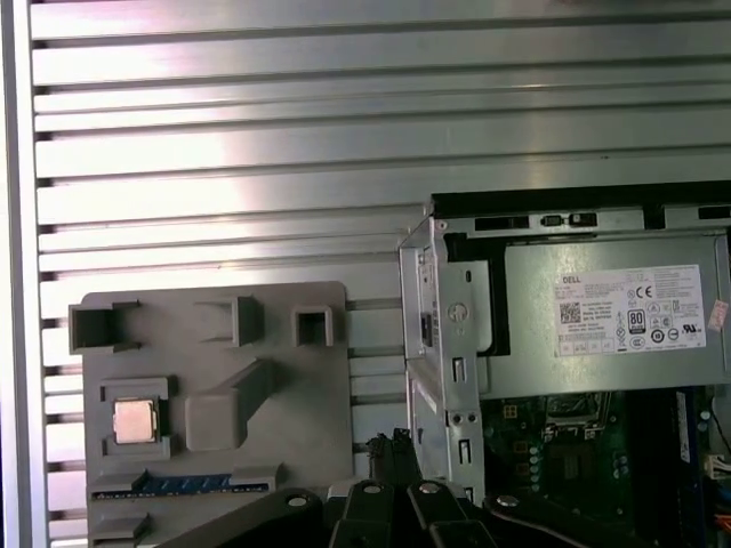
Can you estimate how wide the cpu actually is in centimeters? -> The span of the cpu from edge to edge is 3.4 centimeters.
